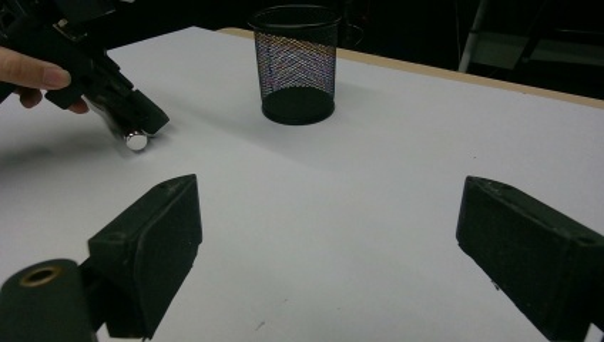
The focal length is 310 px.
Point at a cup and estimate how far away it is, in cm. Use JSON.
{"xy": [294, 27], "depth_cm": 26.0}
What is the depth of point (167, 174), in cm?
26.8
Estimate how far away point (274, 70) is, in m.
0.295
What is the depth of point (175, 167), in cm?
27.5
